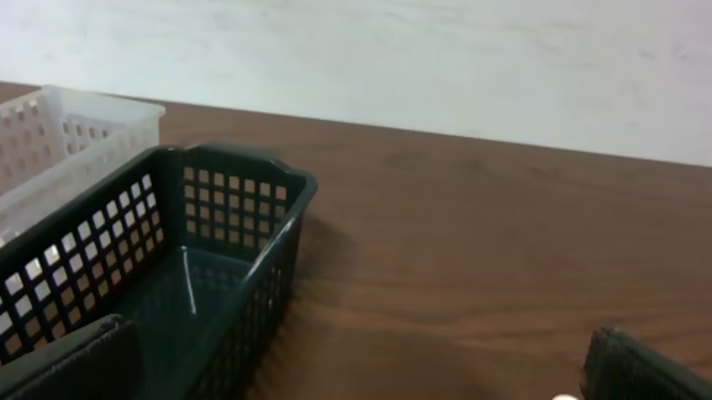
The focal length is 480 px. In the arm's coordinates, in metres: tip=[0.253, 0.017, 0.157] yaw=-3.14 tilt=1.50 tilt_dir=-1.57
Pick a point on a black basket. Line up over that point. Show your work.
Black basket: at (190, 262)
Where the gripper would land: below the image
Gap right in the image: about -0.126 m
Gap up in the image: about 0.220 m
Image right, in the arm's axes = (cos(yaw), sin(yaw)) = (cos(-3.14), sin(-3.14)) = (-1.000, -0.002)
Image up, in the arm's axes = (-sin(yaw), cos(yaw)) = (0.002, -1.000)
Move = gap right * image right + gap up * image up = -0.126 * (-1.000, -0.002) + 0.220 * (0.002, -1.000) = (0.126, -0.220) m
Target = tip + move = (0.253, 0.017) + (0.126, -0.220) = (0.379, -0.203) m
Distance to move = sqrt(0.126^2 + (-0.220)^2) = 0.254 m
Lined up before moving (within 0.02 m)? 0.254 >= 0.02, so no
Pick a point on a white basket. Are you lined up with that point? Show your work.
White basket: at (0, 158)
Where the gripper would land: below the image
Gap right in the image: about -0.281 m
Gap up in the image: about 0.263 m
Image right, in the arm's axes = (cos(yaw), sin(yaw)) = (cos(-3.14), sin(-3.14)) = (-1.000, -0.002)
Image up, in the arm's axes = (-sin(yaw), cos(yaw)) = (0.002, -1.000)
Move = gap right * image right + gap up * image up = -0.281 * (-1.000, -0.002) + 0.263 * (0.002, -1.000) = (0.282, -0.262) m
Target = tip + move = (0.253, 0.017) + (0.282, -0.262) = (0.535, -0.245) m
Distance to move = sqrt(0.282^2 + (-0.262)^2) = 0.385 m
Lined up (within 0.02 m)? 0.385 >= 0.02, so no
